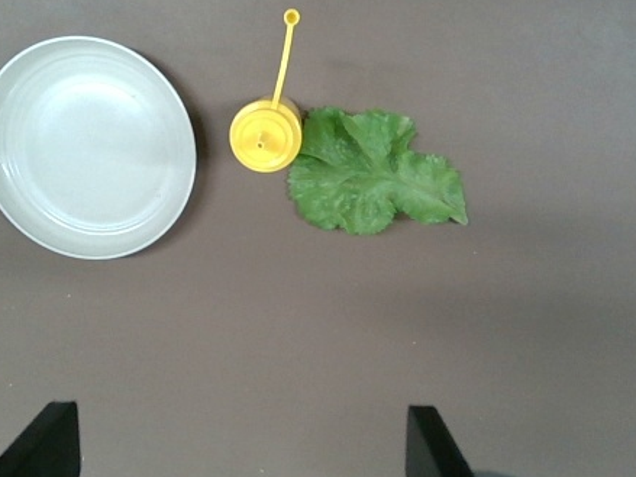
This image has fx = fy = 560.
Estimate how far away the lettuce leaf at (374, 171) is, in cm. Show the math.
Real size: about 15.1 cm
Edges: (289, 171), (457, 171)
Size in pixels = 457 - 289 = 168 px
Depth = focal length * real size / size in pixels = 560 * 15.1 / 168 = 50.3 cm
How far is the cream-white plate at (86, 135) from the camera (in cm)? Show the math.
Real size: about 19.9 cm
Edges: (4, 66), (167, 229)
Size in pixels = sqrt((167 - 4)^2 + (229 - 66)^2) = 231 px
Depth = focal length * real size / size in pixels = 560 * 19.9 / 231 = 48.2 cm
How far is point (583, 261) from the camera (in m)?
0.519
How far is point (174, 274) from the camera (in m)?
0.545
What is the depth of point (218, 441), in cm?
58.5
